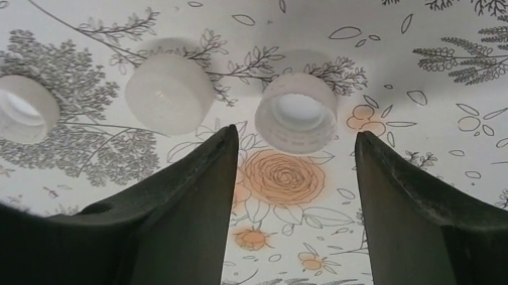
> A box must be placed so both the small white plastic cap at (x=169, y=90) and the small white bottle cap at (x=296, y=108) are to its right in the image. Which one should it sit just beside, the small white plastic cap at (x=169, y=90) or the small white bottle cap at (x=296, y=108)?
The small white plastic cap
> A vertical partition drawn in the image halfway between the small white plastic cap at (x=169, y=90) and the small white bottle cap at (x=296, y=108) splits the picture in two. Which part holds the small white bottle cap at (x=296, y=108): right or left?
Right
